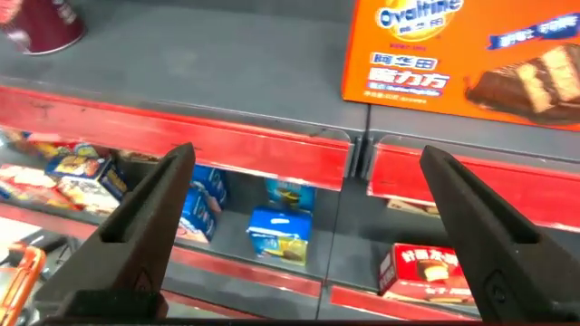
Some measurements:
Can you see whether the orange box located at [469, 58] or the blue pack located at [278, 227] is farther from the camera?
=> blue pack
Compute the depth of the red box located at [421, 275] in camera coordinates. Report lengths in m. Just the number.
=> 0.444
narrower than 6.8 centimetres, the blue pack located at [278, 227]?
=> No
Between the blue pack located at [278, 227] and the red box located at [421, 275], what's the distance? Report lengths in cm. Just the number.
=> 22.9
